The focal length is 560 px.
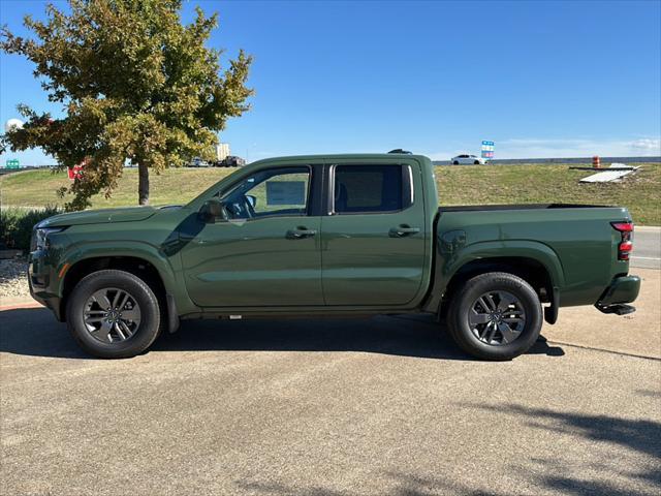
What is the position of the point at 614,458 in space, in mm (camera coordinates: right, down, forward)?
(1598, 1185, 3152)

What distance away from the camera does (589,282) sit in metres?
4.87

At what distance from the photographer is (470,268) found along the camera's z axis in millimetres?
5012

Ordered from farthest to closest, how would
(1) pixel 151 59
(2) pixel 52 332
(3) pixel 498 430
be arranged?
(1) pixel 151 59 > (2) pixel 52 332 > (3) pixel 498 430

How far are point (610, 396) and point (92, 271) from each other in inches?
174

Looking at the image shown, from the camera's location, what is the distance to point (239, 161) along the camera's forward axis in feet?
192

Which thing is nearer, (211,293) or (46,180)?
(211,293)

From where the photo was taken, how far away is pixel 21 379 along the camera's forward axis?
4516mm

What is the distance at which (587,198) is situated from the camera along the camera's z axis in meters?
25.6

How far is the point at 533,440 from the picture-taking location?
11.0ft

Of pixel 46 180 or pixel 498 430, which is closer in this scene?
pixel 498 430

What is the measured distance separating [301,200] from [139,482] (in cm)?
272

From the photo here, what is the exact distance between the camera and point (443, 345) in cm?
539

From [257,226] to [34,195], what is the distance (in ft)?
114

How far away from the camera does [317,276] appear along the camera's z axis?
191 inches

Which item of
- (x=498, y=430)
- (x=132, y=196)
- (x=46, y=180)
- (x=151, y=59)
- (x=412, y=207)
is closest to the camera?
(x=498, y=430)

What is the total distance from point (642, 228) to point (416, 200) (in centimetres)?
1684

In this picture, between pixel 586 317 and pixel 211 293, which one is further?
pixel 586 317

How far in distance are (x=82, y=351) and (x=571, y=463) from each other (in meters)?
4.26

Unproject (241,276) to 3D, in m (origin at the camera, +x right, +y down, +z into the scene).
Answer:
(-0.78, 0.25, 4.87)

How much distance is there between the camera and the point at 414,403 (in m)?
3.95

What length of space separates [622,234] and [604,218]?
197mm

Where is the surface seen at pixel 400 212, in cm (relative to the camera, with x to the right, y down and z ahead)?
(61, -31, 489)
